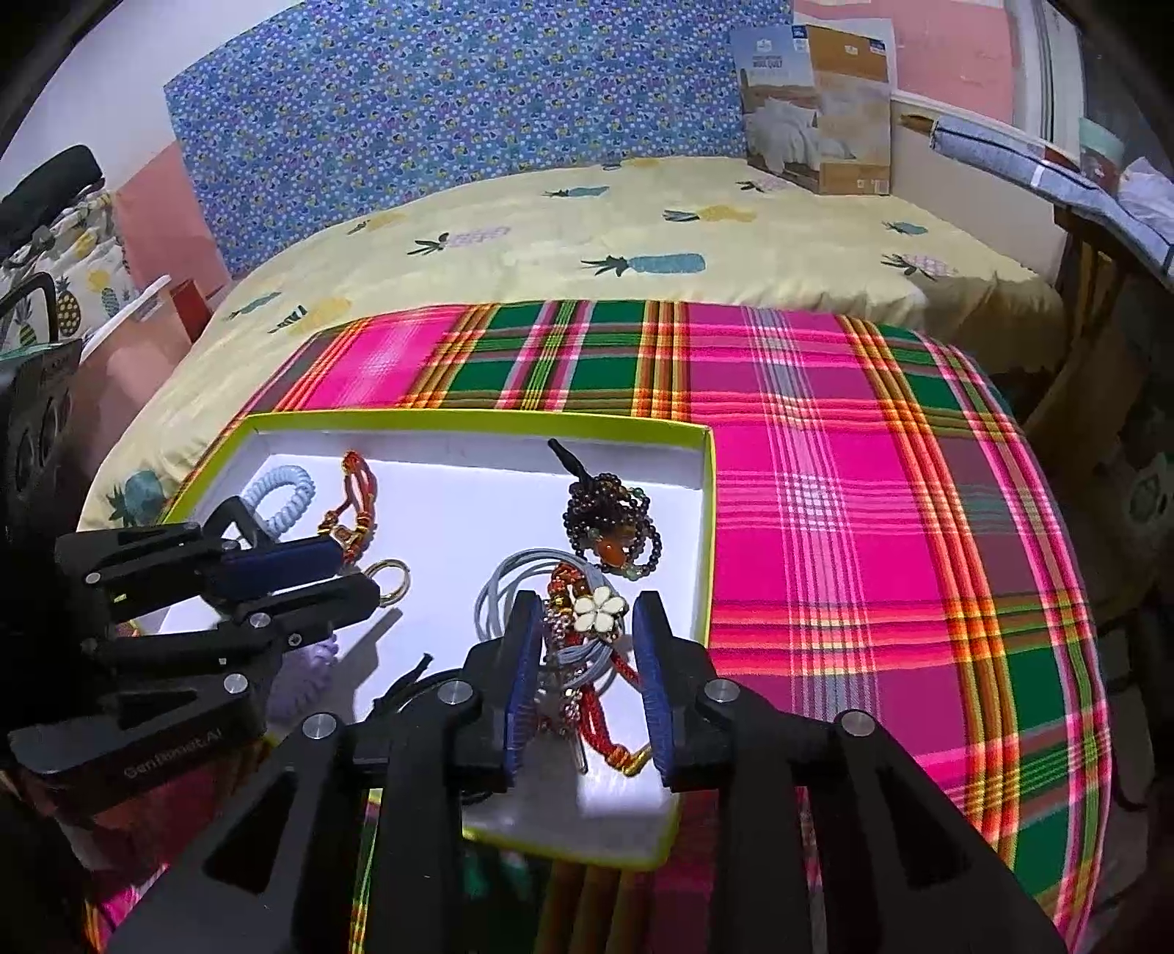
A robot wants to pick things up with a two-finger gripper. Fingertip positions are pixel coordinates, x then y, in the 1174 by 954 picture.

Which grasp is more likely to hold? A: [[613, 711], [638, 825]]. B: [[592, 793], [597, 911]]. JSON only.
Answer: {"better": "B", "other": "finger_hits_object"}

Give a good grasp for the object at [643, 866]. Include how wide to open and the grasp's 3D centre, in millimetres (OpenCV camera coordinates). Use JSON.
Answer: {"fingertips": [[577, 804], [592, 899]], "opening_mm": 31, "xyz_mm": [0, 101, 98]}

